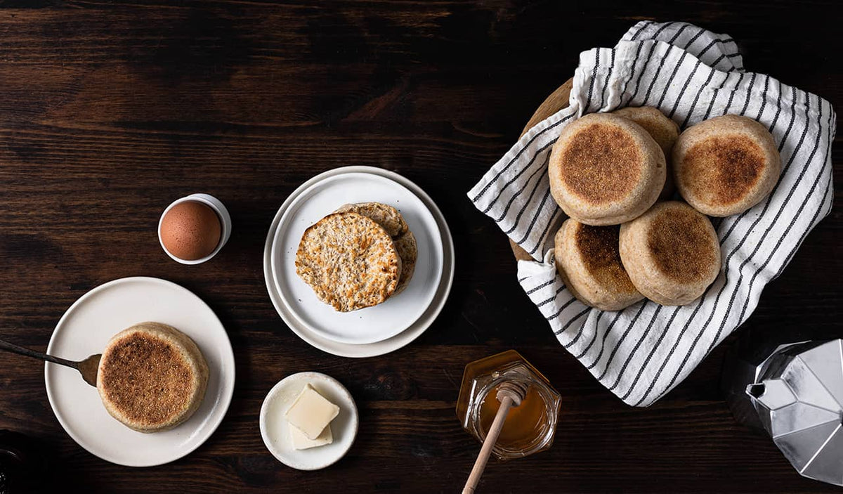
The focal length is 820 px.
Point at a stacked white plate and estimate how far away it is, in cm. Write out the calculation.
Position in the image: (380, 316)
Edge pixels: (334, 169), (383, 353)
Apparent size = √((383 - 334)² + (353 - 169)²) = 190 px
True size ≈ 16.2 cm
Distance from the camera = focal length × true size / apparent size = 820 × 16.2 / 190 = 69.9 cm
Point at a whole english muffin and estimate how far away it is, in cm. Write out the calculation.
Position in the image: (605, 169)
Edge pixels: (548, 168), (664, 171)
Apparent size = √((664 - 548)² + (171 - 168)²) = 116 px
True size ≈ 8.6 cm
Distance from the camera = focal length × true size / apparent size = 820 × 8.6 / 116 = 60.8 cm
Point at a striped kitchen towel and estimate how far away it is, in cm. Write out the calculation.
Position in the image: (745, 237)
Edge pixels: (589, 368), (734, 41)
Apparent size = √((734 - 589)² + (368 - 41)²) = 358 px
True size ≈ 27.3 cm
Distance from the camera = focal length × true size / apparent size = 820 × 27.3 / 358 = 62.5 cm
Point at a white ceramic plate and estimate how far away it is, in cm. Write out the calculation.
Position in the image: (383, 343)
Edge pixels: (281, 316), (449, 232)
Apparent size = √((449 - 281)² + (316 - 232)²) = 188 px
True size ≈ 16.1 cm
Distance from the camera = focal length × true size / apparent size = 820 × 16.1 / 188 = 70.2 cm
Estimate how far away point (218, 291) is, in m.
0.713
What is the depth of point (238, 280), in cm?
71.3
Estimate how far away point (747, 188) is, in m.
0.594
